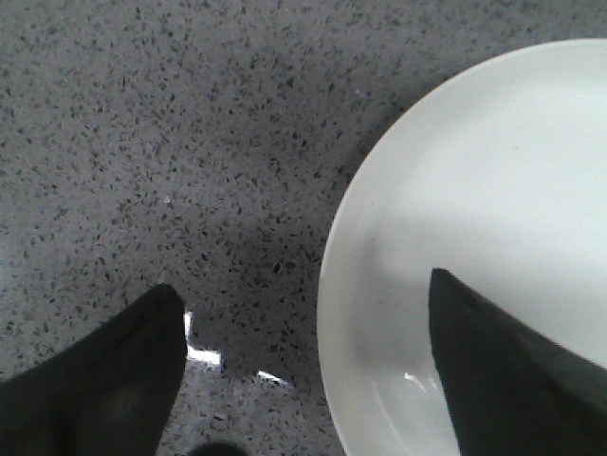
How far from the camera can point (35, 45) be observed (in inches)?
7.31

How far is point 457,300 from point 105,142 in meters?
0.142

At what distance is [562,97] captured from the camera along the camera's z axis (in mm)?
169

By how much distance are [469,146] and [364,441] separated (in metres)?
0.108

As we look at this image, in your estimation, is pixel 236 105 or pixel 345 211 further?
pixel 236 105

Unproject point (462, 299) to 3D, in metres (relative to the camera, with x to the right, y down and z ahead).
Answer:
(0.034, 0.020, 0.101)

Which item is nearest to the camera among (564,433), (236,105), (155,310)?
(564,433)

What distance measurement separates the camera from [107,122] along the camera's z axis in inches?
7.10

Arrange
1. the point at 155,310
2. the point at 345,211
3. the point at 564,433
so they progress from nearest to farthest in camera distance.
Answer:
the point at 564,433, the point at 155,310, the point at 345,211

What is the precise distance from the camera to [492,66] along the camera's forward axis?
0.159 metres

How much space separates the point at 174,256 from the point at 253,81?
73mm

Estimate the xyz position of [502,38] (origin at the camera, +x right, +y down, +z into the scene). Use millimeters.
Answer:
(75, -64, 178)

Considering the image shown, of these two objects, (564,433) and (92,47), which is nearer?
(564,433)

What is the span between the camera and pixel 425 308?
0.549 feet

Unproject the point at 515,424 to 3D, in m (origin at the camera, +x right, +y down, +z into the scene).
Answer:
(0.035, 0.036, 0.078)

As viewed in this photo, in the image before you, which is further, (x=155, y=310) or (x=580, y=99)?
(x=580, y=99)

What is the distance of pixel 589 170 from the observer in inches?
6.65

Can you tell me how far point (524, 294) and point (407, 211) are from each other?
50 mm

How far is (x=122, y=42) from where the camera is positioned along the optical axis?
0.184 metres

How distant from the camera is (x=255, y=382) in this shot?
16.7cm

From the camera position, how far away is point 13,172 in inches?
7.09

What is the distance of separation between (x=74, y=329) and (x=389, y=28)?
163mm

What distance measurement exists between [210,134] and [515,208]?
0.381ft
